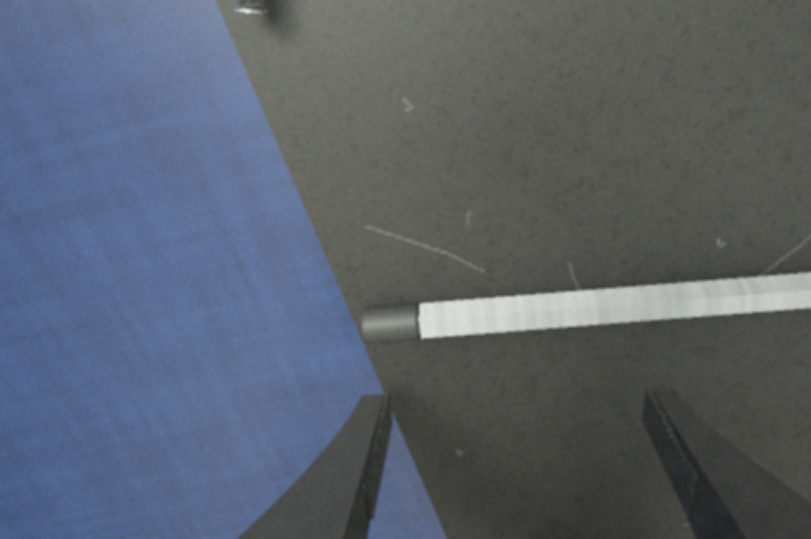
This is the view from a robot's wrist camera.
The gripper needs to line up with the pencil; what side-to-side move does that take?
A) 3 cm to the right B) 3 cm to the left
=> A
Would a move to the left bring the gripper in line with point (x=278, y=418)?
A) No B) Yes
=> B
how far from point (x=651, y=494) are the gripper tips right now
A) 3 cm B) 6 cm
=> B
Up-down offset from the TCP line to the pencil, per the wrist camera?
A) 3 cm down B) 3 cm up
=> B
